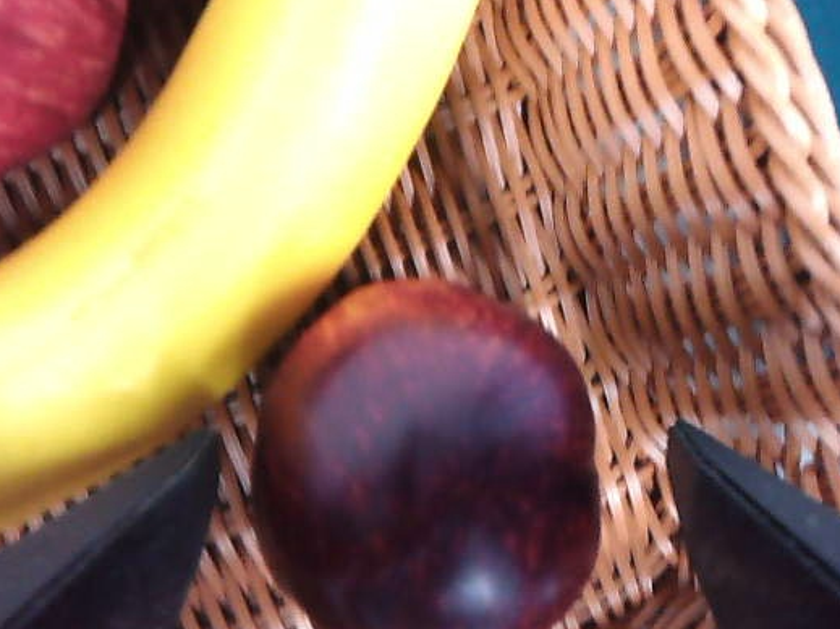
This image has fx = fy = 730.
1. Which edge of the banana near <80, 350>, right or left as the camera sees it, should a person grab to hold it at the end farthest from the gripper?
Left.
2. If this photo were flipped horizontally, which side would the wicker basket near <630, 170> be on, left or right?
Left.
